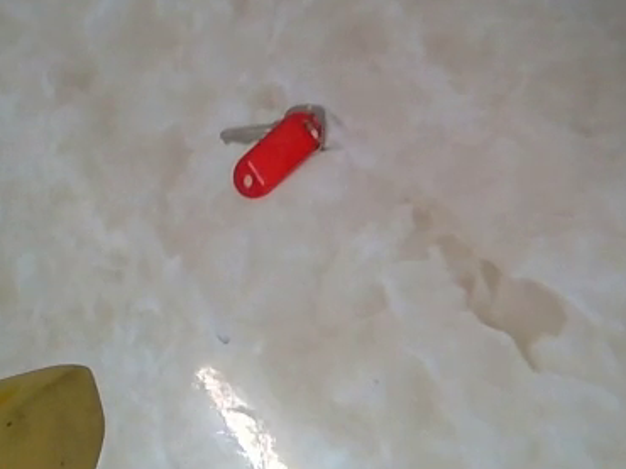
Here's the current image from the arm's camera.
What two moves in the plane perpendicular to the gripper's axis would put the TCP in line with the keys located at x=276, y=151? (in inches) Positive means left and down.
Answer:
+2.2, +2.4
